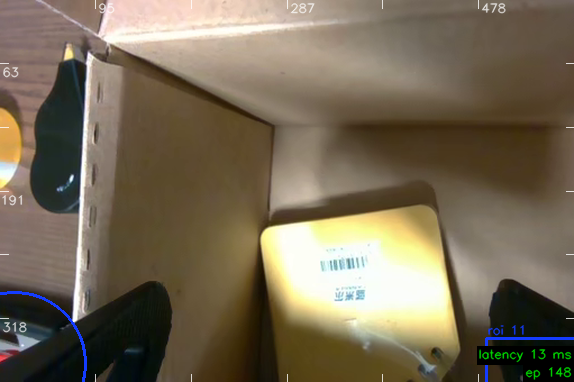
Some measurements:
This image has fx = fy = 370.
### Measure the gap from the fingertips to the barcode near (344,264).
Approximately 2.4 inches.

